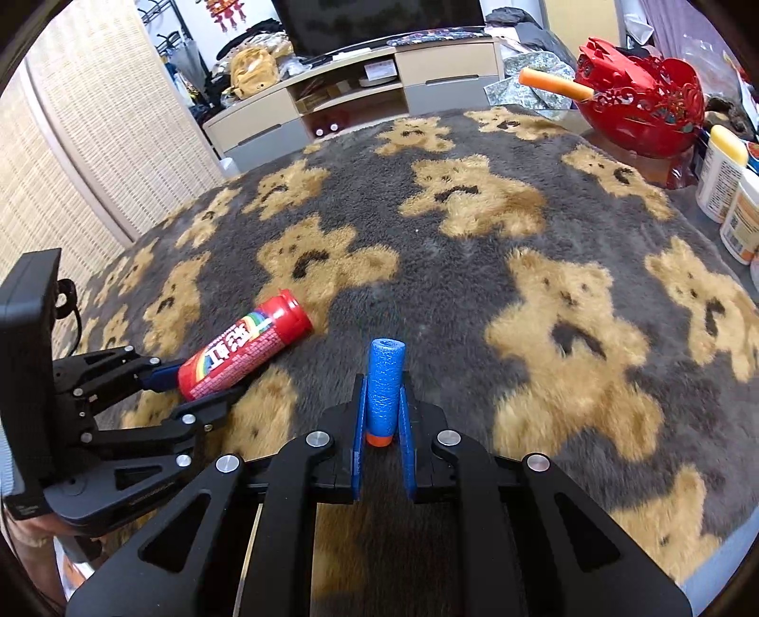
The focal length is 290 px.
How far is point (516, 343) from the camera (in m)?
0.135
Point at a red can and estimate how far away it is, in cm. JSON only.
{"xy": [278, 322], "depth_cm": 15.9}
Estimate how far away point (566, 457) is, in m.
0.097
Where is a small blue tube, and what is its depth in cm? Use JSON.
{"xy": [385, 352], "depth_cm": 10.4}
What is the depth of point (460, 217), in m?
0.200
